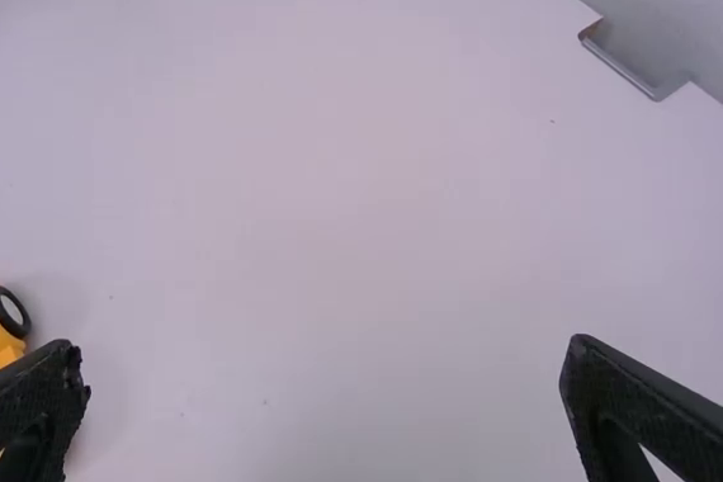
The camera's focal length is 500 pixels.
How far should I advance the hand so its fingertips are level with the black wheel?
10.7 cm
The black wheel sits on which side of the fingers, left or right?
Left
